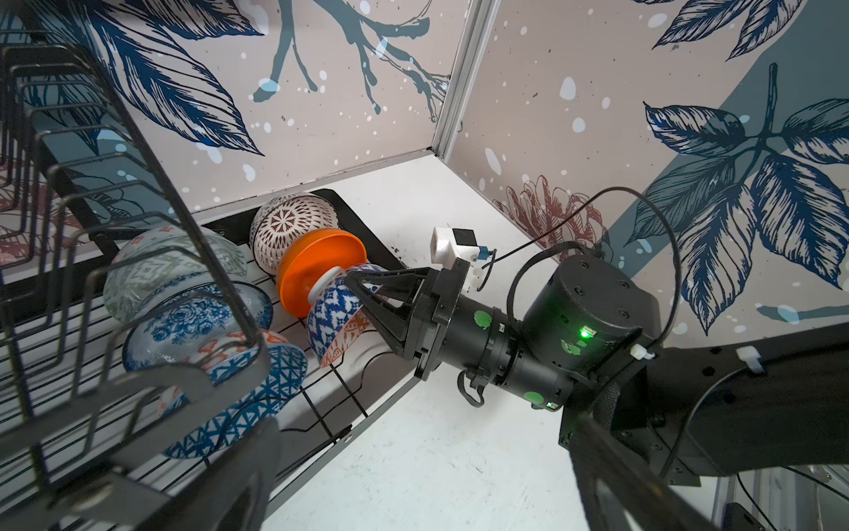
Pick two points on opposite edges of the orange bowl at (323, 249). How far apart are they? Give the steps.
True size ≈ 10.1 cm
Edge pixels: (280, 297), (349, 233)
Size in the image = sqrt((349 - 280)^2 + (297 - 233)^2) = 94 px
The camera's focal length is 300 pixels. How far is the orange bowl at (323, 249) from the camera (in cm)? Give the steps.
Depth = focal length * true size / size in the image = 300 * 10.1 / 94 = 32.2 cm
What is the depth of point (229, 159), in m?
0.464
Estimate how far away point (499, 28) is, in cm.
57.9
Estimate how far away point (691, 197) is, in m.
0.463
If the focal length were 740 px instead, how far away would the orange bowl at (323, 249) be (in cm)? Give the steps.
Depth = focal length * true size / size in the image = 740 * 10.1 / 94 = 79.5 cm
